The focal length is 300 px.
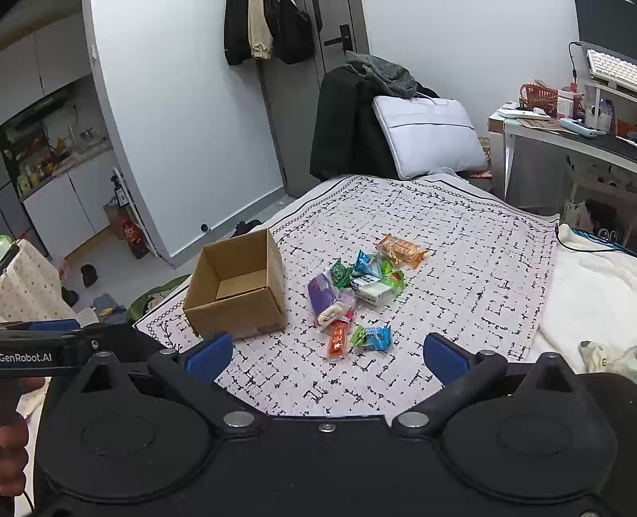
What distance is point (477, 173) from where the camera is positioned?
895 millimetres

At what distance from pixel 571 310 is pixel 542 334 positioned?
93 millimetres

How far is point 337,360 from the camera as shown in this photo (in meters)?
0.421

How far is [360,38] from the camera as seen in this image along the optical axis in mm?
1051

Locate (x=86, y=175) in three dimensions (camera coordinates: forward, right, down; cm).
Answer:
(178.2, -199.0, -71.6)

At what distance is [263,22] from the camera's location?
1.105m

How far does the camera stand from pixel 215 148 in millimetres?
1513

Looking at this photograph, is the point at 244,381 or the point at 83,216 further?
the point at 83,216

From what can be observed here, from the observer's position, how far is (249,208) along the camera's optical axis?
1816 millimetres

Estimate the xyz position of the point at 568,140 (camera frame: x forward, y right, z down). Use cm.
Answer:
(46.6, 55.2, -27.8)

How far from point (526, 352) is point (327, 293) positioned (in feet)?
1.094

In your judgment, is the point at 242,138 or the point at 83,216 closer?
the point at 242,138

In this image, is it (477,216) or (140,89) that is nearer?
(477,216)

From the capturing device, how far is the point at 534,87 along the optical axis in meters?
0.651

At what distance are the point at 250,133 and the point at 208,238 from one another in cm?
68.2

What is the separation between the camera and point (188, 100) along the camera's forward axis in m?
1.277

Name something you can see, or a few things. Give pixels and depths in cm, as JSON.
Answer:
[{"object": "patterned bed cover", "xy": [458, 254], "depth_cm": 54.9}]

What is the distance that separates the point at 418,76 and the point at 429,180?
0.592 metres
